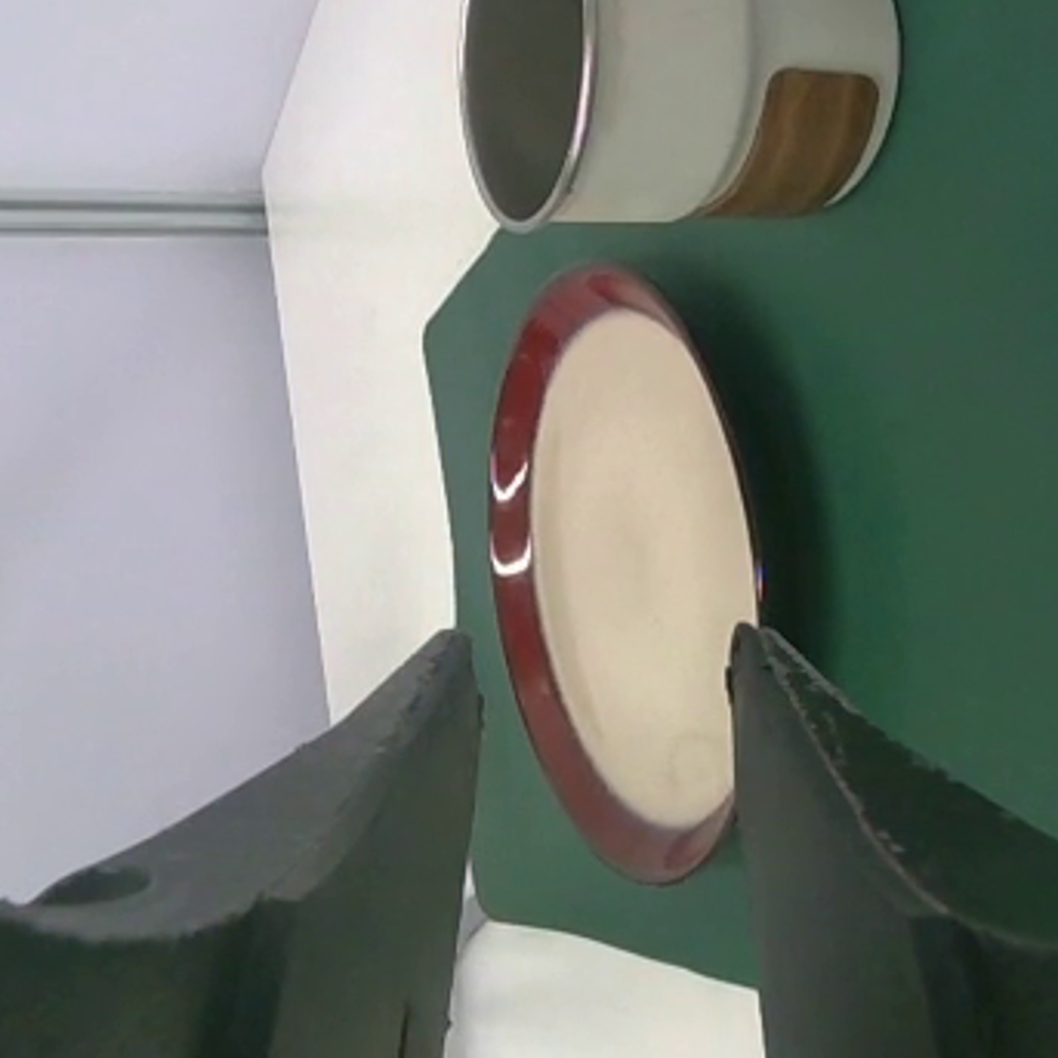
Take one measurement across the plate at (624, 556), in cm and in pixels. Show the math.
True size ≈ 19.5 cm
Edge pixels: (574, 272), (675, 878)
Apparent size = √((675 − 574)² + (878 − 272)²) = 614 px
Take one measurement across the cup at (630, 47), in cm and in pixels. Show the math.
True size ≈ 10.5 cm
Edge pixels: (461, 47), (899, 47)
Apparent size = 899 − 461 = 438 px
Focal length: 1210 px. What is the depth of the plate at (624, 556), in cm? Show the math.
Depth = focal length × true size ÷ apparent size = 1210 × 19.5 ÷ 614 = 38.4 cm
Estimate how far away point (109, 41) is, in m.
0.79
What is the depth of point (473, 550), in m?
0.58
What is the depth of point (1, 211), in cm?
95.4
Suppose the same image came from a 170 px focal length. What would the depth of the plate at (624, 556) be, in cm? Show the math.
Depth = focal length × true size ÷ apparent size = 170 × 19.5 ÷ 614 = 5.4 cm
